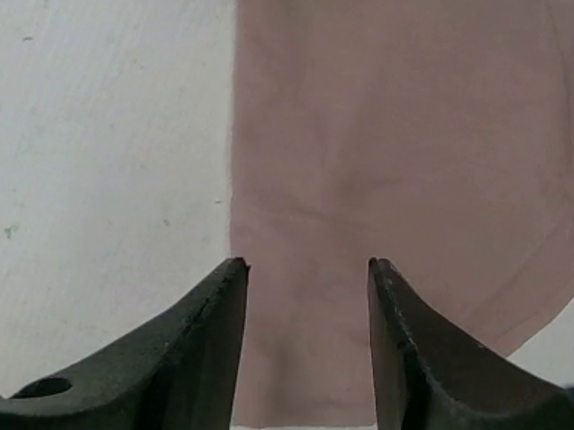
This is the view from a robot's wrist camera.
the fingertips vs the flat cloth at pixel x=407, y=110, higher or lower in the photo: lower
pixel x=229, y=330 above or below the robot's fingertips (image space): below
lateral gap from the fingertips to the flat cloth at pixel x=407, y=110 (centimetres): right by 3.7
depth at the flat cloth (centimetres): 24.8
